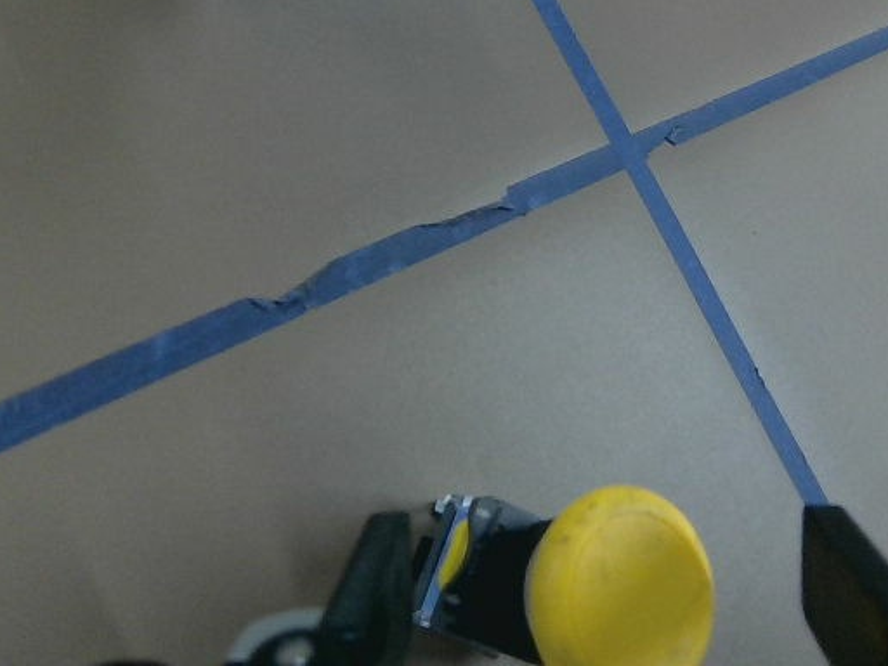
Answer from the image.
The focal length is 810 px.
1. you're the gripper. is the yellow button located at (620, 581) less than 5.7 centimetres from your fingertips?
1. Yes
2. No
1
